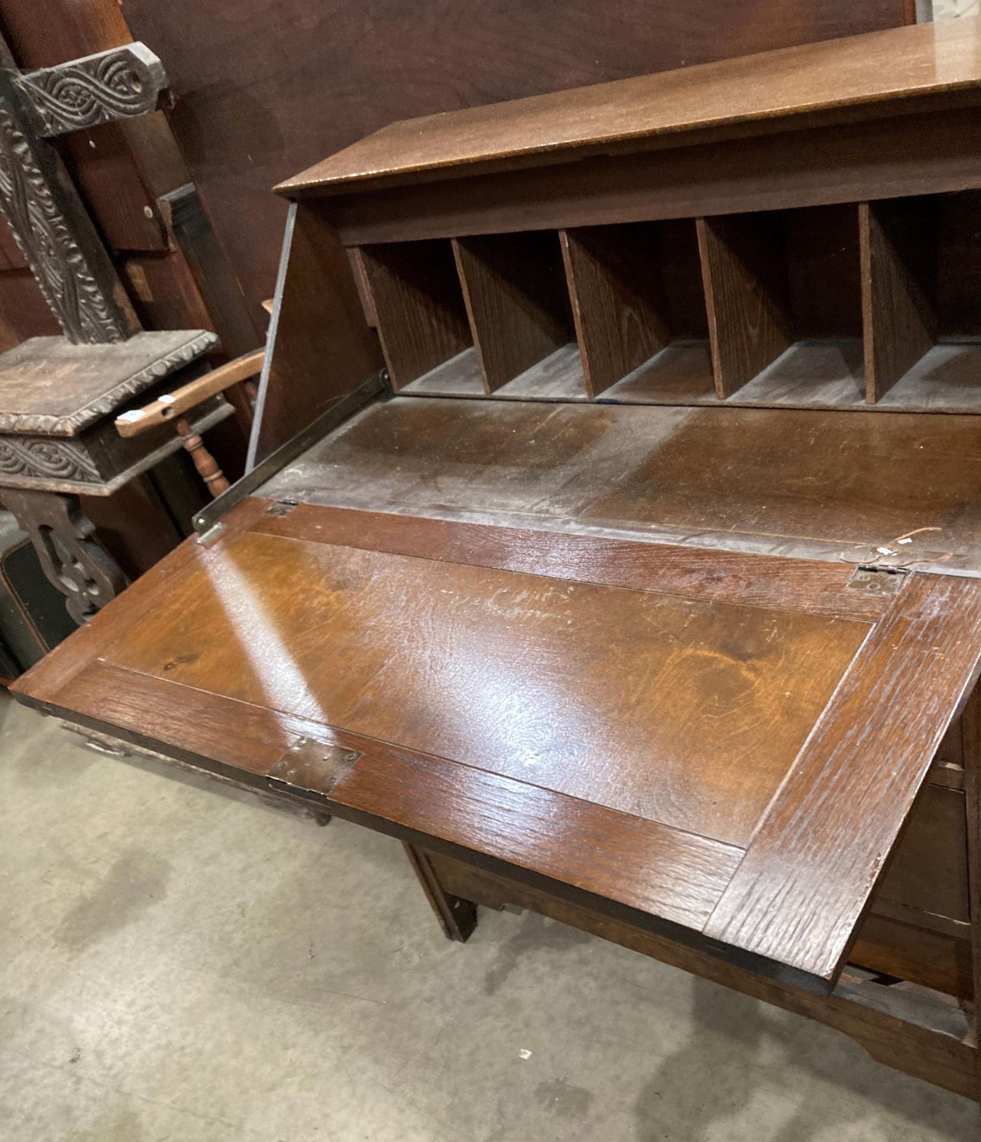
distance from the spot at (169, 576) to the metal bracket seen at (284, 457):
22 cm
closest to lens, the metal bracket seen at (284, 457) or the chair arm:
the metal bracket
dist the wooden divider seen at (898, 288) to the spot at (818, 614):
36 cm
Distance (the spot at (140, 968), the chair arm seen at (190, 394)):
75 cm
